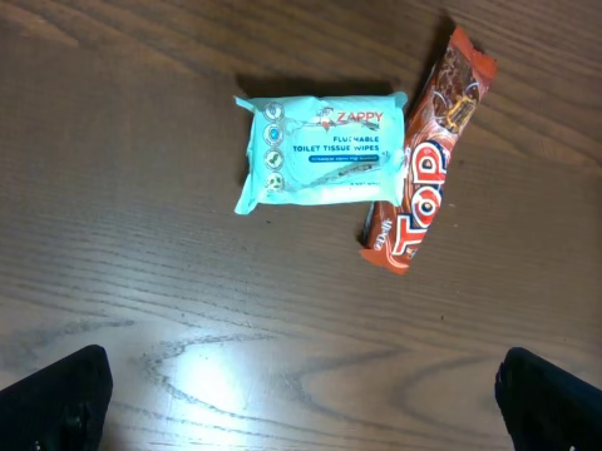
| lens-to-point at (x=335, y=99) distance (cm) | 27.2 |
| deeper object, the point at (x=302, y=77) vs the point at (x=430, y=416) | point at (x=430, y=416) |
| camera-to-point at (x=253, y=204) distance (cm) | 27.2 |
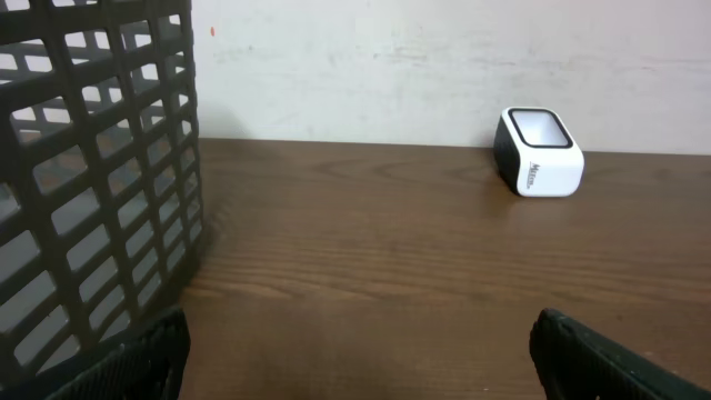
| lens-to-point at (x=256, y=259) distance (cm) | 36.1 |
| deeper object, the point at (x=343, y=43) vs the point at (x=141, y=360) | point at (x=343, y=43) |
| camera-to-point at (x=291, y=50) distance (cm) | 51.9 |
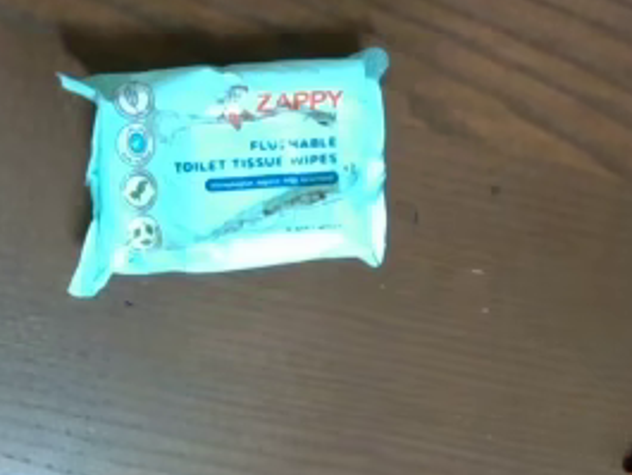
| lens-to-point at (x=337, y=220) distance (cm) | 29.6 |
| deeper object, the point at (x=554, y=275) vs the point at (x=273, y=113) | point at (x=554, y=275) |
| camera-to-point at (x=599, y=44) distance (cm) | 36.4 |
